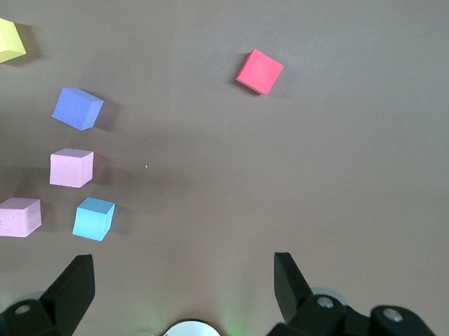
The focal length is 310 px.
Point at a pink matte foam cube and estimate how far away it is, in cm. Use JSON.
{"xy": [260, 71], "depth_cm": 54.1}
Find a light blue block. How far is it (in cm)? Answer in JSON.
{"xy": [94, 213], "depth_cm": 59.8}
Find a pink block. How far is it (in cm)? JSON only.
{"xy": [17, 217], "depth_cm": 59.5}
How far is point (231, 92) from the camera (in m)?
0.605
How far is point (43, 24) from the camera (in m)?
0.589
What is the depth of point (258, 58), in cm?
53.7
